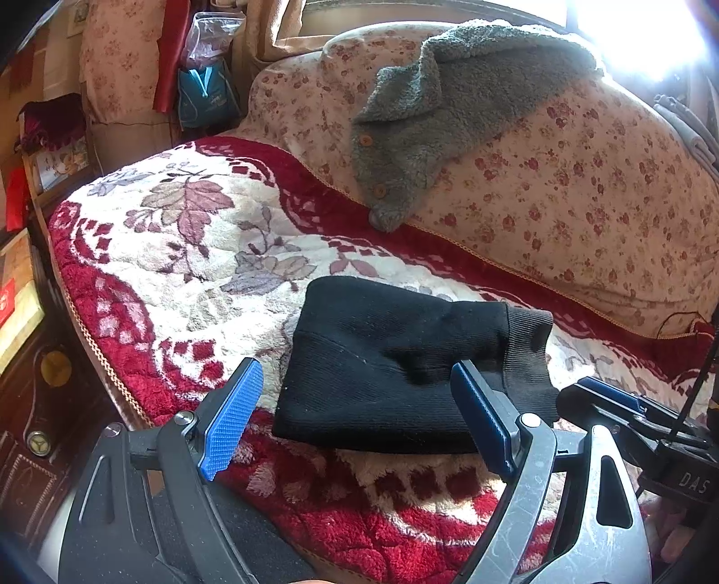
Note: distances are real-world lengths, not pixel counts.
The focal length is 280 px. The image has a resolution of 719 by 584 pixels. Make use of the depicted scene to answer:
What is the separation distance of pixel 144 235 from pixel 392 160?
1.453 feet

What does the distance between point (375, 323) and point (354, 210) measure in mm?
361

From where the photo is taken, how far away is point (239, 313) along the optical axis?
0.300m

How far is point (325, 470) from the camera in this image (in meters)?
0.180

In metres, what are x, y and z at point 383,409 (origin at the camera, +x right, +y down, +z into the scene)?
(0.017, 0.073, 0.164)

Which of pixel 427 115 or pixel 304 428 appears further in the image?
pixel 427 115

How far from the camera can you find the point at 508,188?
0.446 m

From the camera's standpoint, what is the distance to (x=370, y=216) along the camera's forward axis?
508 millimetres

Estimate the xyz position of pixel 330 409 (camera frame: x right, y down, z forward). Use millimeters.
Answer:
(-16, 72, 161)

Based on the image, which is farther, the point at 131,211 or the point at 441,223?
the point at 441,223

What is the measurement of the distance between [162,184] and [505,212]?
0.616m

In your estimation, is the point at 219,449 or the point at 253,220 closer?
the point at 219,449

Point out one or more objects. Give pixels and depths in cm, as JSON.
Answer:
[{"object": "blanket", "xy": [193, 279], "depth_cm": 33.5}]

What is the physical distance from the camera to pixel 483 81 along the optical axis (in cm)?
39.1

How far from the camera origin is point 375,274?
38.9 centimetres

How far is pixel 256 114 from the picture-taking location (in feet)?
2.113

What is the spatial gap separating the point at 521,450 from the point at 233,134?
92.5 cm

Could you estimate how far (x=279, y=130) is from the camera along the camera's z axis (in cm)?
60.0
